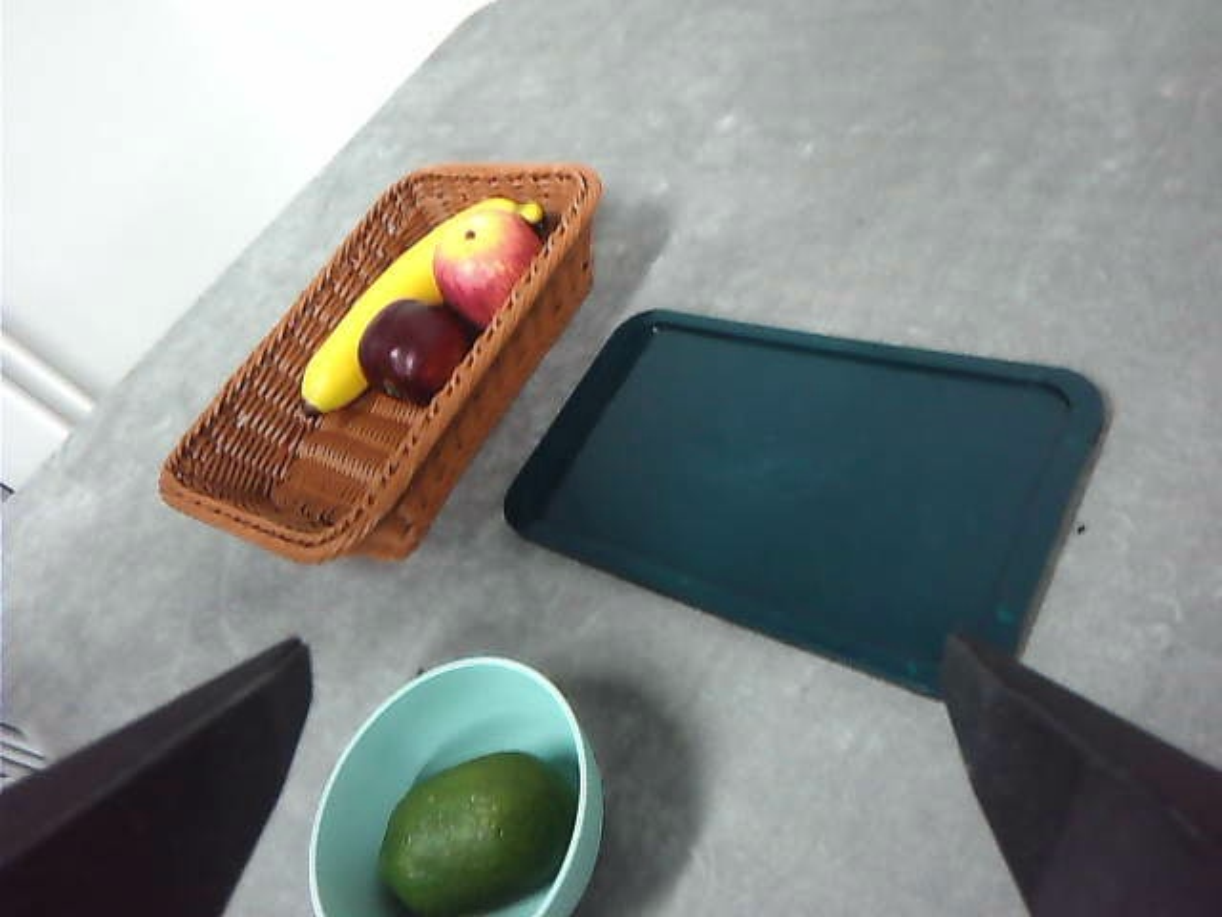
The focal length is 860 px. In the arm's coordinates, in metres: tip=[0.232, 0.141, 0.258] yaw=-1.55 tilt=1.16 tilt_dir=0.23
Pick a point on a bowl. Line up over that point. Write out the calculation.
Bowl: pixel (361, 765)
Where the gripper would land: below the picture
Gap right in the picture ≈ -0.205 m
Gap up in the picture ≈ 0.088 m
Picture right, in the arm's axes = (cos(yaw), sin(yaw)) = (cos(-1.55), sin(-1.55)) = (0.021, -1.000)
Picture up, in the arm's axes = (-sin(yaw), cos(yaw)) = (1.000, 0.021)
Move = gap right · picture right + gap up · picture up = -0.205 · (0.021, -1.000) + 0.088 · (1.000, 0.021) = (0.084, 0.207) m
Goal = tip + move = (0.232, 0.141) + (0.084, 0.207) = (0.316, 0.348) m
Length of the move = √(0.084² + 0.207²) = 0.223 m
Lined up before moving (within 0.02 m)? 0.223 ≥ 0.02, so no
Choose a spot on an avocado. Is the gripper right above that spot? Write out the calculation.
Avocado: pixel (476, 830)
Where the gripper would land: below the picture
Gap right in the picture ≈ -0.146 m
Gap up in the picture ≈ 0.054 m
Picture right, in the arm's axes = (cos(yaw), sin(yaw)) = (cos(-1.55), sin(-1.55)) = (0.021, -1.000)
Picture up, in the arm's axes = (-sin(yaw), cos(yaw)) = (1.000, 0.021)
Move = gap right · picture right + gap up · picture up = -0.146 · (0.021, -1.000) + 0.054 · (1.000, 0.021) = (0.051, 0.147) m
Goal = tip + move = (0.232, 0.141) + (0.051, 0.147) = (0.283, 0.288) m
Length of the move = √(0.051² + 0.147²) = 0.156 m
Lined up (within 0.02 m)? 0.156 ≥ 0.02, so no
